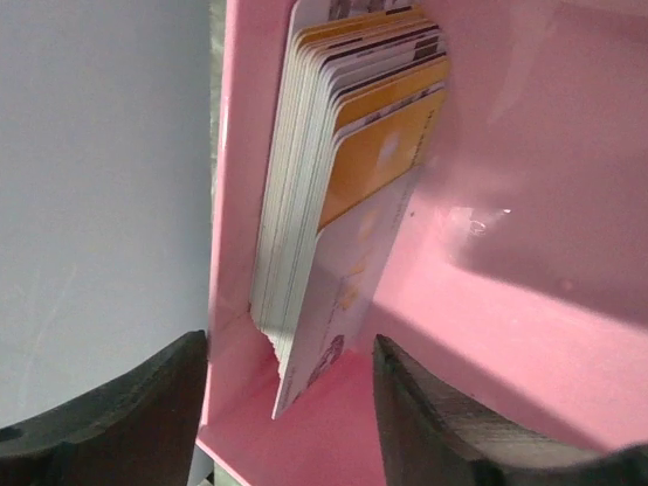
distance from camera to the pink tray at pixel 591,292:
14 cm.
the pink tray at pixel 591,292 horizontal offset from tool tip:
Right: 9 cm.
